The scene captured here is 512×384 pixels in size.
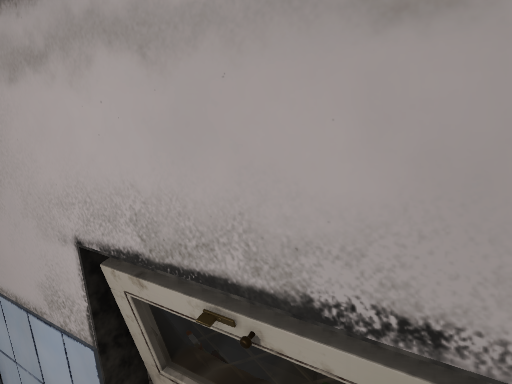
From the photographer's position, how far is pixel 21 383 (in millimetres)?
1064

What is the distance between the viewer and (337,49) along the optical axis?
337 mm

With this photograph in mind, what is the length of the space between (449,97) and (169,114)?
311 millimetres

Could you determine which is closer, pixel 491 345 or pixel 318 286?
pixel 491 345

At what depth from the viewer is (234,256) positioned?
47.3 cm

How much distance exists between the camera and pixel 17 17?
24.67 inches

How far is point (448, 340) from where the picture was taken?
1.127 ft

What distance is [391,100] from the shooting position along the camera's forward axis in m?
0.321

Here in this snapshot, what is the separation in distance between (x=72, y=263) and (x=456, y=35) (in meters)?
0.700

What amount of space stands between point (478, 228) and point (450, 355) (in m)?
0.122

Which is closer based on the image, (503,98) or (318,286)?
(503,98)

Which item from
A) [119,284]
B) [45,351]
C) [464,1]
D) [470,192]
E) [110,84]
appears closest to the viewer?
[464,1]

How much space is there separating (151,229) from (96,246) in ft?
0.531

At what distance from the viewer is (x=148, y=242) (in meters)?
0.570

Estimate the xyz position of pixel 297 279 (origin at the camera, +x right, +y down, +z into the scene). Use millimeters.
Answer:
(45, 95, 425)

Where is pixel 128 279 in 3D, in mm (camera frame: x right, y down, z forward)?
(-216, 148, 667)

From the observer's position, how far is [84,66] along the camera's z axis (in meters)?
0.555

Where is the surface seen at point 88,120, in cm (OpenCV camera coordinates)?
(-24.8, -10.6, 58.2)

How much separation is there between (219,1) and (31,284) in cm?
76.8

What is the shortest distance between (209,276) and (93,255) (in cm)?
32.2

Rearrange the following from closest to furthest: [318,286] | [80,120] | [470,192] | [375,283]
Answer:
[470,192]
[375,283]
[318,286]
[80,120]

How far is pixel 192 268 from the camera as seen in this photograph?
0.526 metres

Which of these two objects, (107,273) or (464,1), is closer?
(464,1)
